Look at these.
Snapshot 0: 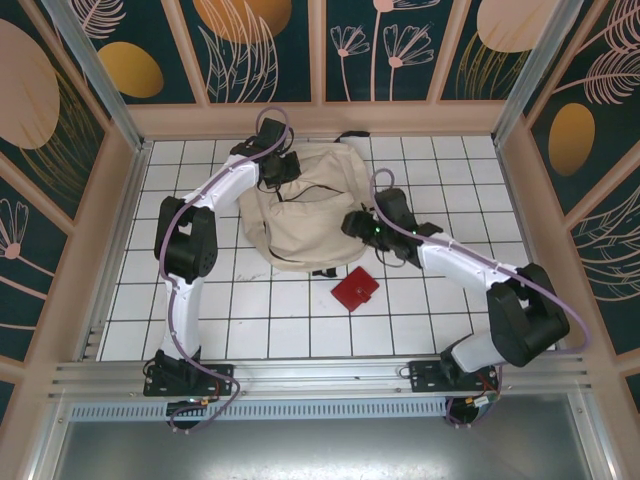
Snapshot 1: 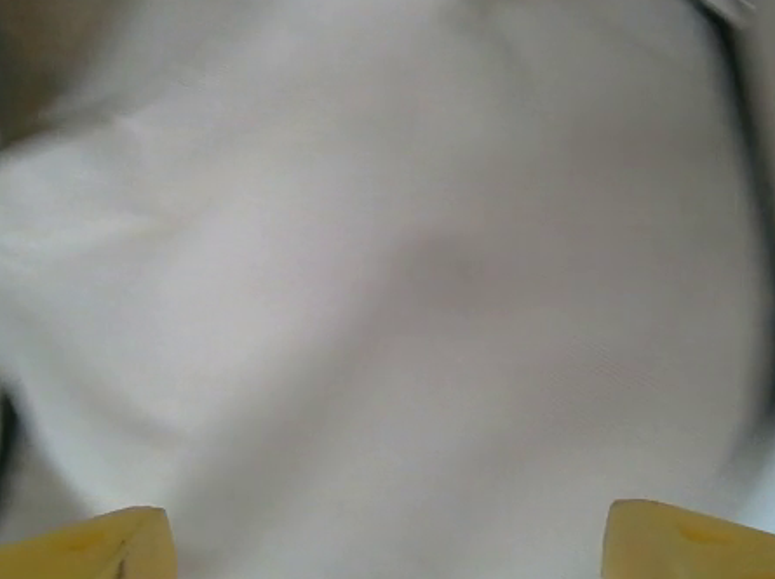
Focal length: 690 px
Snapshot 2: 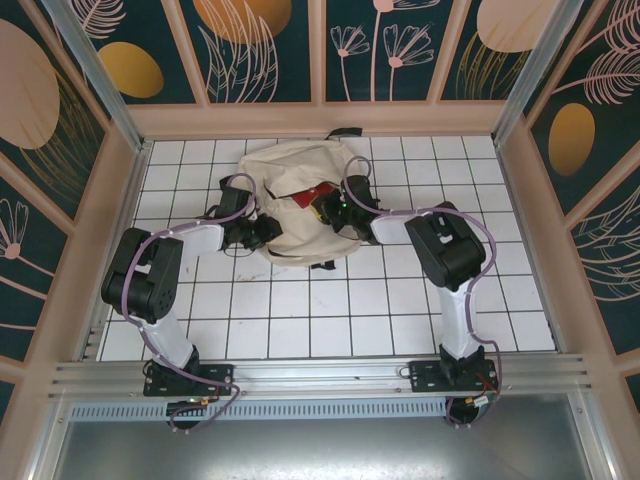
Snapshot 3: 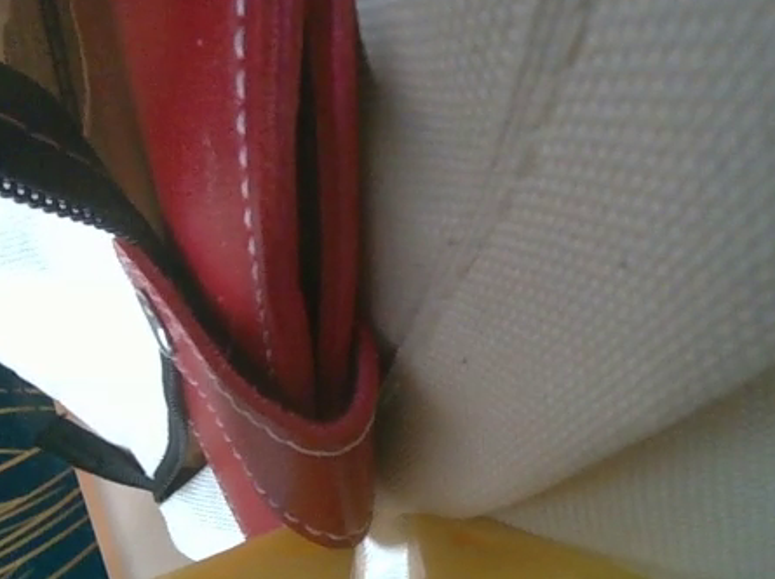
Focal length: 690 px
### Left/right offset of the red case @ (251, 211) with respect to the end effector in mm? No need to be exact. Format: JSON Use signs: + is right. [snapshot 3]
{"right_mm": -14}

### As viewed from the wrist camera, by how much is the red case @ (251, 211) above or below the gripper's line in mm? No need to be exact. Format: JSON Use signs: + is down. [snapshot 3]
{"down_mm": -48}

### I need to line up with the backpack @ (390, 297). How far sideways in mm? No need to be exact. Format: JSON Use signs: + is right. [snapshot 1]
{"right_mm": 3}

